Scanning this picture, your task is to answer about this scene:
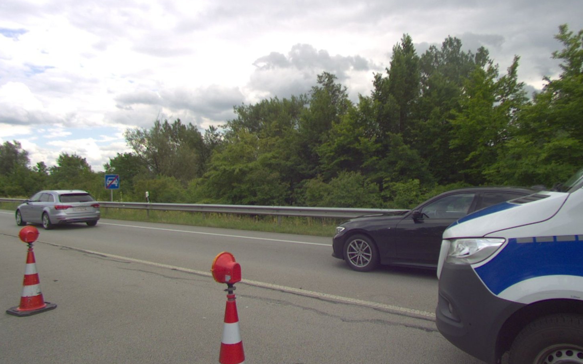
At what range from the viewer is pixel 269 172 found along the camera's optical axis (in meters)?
20.7

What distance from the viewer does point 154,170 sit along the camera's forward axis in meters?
51.8

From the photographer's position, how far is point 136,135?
48819 mm

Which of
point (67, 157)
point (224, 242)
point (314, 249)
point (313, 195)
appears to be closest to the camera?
point (314, 249)

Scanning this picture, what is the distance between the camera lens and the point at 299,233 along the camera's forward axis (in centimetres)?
1211

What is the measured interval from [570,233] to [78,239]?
1292 cm

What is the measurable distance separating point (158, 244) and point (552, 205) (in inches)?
392

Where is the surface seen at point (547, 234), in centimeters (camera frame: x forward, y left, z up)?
(234, -150, -30)

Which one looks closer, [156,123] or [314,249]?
[314,249]

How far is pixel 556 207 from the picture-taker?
2347mm

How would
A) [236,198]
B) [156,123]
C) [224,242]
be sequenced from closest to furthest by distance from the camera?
1. [224,242]
2. [236,198]
3. [156,123]

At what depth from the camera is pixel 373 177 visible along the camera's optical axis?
692 inches

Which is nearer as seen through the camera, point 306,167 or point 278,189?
point 278,189

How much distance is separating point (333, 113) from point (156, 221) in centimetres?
1025

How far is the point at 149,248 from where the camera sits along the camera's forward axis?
32.6ft

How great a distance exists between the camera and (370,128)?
18.3 m

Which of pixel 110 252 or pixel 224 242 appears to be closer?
pixel 110 252

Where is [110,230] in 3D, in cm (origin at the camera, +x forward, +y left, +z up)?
(1475, 668, -172)

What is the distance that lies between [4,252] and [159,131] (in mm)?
44452

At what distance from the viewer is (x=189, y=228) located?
14.4 metres

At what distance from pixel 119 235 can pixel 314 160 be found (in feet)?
39.5

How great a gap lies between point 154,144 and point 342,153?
119 ft

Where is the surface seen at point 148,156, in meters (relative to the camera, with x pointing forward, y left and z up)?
(49.81, 17.82, 3.14)
